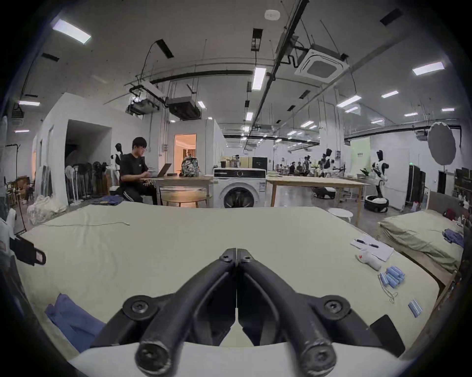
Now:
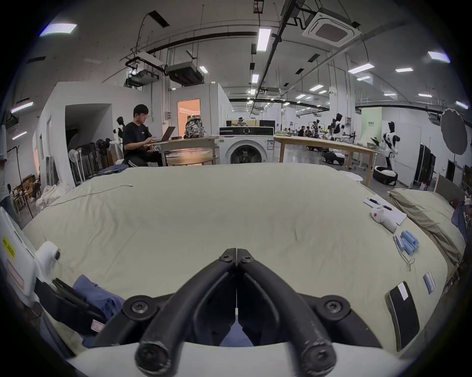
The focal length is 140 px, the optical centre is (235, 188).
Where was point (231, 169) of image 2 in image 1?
[226, 213]
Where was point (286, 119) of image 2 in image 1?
[278, 155]
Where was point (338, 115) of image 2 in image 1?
[328, 150]
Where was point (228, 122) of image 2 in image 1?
[222, 162]
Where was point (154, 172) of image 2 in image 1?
[151, 210]
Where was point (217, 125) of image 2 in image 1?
[212, 162]
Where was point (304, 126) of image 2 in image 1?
[295, 162]
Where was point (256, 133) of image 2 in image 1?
[249, 176]
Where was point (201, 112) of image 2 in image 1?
[197, 147]
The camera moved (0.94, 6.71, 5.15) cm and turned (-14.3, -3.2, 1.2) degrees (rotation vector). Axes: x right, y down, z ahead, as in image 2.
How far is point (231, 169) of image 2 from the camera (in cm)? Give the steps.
Match in image 1: (226, 213)
Lens distortion: small
With the camera's turn undone = (226, 213) rotated by (14.3, 3.2, -1.2) degrees = (234, 178)
Parallax in y = 178 - 169 = 9 px, too small to triangulate
Depth by eye: about 86.1 cm
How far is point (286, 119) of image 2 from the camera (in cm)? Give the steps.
Match in image 1: (278, 155)
Lens distortion: too large to triangulate
Depth by eye: about 700.1 cm
